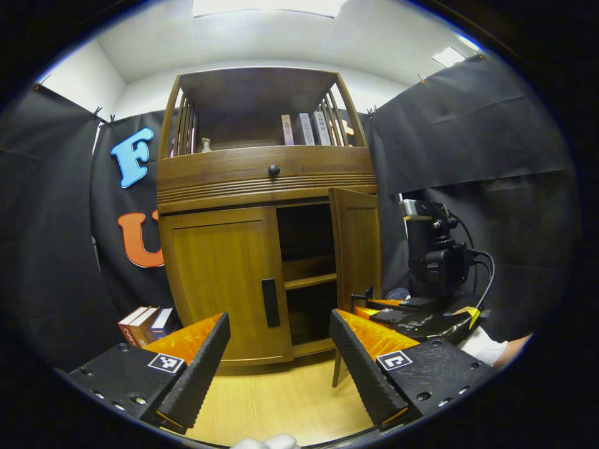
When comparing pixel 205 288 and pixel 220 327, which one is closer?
pixel 220 327

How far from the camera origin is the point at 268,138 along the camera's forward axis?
777 mm

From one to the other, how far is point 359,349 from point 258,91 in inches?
32.64

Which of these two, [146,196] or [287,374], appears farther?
[146,196]

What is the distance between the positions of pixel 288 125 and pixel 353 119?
0.245 metres

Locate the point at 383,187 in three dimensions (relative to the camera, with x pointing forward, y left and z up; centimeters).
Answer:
(117.0, -53.6, 26.6)

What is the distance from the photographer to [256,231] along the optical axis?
0.411 metres

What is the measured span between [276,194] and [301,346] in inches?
19.90

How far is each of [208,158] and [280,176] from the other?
0.556 ft

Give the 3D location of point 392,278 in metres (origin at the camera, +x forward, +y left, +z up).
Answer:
(1.125, -0.596, -0.381)

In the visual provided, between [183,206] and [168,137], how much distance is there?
0.227 meters

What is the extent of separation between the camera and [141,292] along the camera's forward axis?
67.1 centimetres

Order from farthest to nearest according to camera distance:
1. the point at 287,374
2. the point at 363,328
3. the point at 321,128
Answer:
the point at 321,128
the point at 287,374
the point at 363,328

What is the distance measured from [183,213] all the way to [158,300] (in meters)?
0.682

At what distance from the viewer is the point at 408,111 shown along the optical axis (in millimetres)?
851

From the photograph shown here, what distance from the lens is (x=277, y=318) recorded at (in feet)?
1.305

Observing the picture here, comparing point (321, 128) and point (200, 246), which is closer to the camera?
point (200, 246)

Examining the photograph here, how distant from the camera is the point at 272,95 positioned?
0.620 meters

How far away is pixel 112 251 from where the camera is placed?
623 millimetres

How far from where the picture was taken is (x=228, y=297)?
0.395m

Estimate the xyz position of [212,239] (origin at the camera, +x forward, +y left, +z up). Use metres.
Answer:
(0.387, 0.181, -0.035)

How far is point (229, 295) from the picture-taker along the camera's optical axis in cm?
39.6

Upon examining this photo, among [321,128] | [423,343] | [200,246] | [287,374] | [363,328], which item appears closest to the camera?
[423,343]
